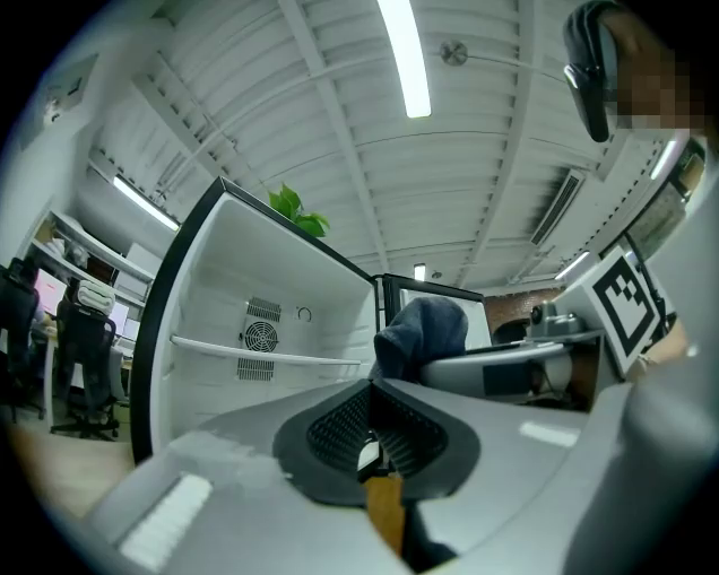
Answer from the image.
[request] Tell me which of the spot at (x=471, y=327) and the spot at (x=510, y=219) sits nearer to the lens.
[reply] the spot at (x=471, y=327)
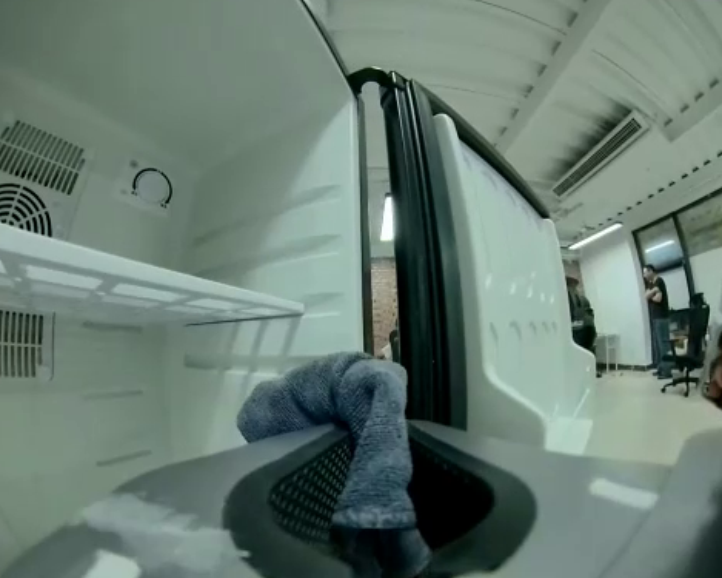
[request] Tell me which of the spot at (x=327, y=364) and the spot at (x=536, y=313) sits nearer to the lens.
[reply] the spot at (x=327, y=364)
